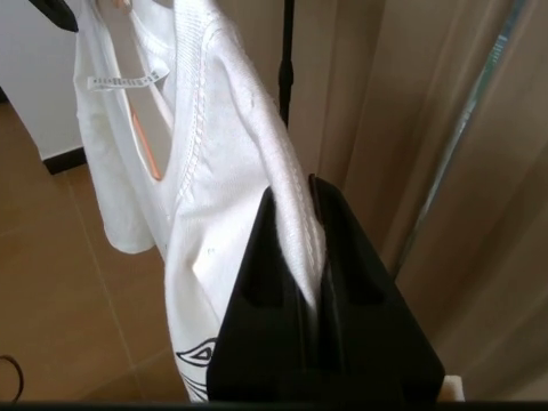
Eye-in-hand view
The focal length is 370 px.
In this picture, how far from the camera is pixel (69, 312)? Answer in a sentence.

The estimated depth of pixel (69, 312) from the camera is 1.22 m.

Need depth of pixel (15, 185) from the camera. Answer in a sentence.

In this image, the depth of pixel (15, 185) is roughly 1.64 m.

Relative to the camera, is pixel (103, 288) nearer than pixel (146, 371)? (Y/N)

N

Pixel (27, 215) — depth? Answer in a sentence.

The distance between the camera and pixel (27, 215) comes out to 1.52 m.

Am I right that pixel (45, 210) is closer to the camera than pixel (427, 240), or not? (Y/N)

N

Q: distance between pixel (27, 215) and pixel (69, 312)? Answer in a sentence.

A string stretched from pixel (27, 215) to pixel (69, 312) would measure 0.56 m.

how far is it pixel (146, 371) to pixel (45, 210)
Tell me briefly.

Between pixel (146, 371) and pixel (45, 210), the distance is 0.88 m.

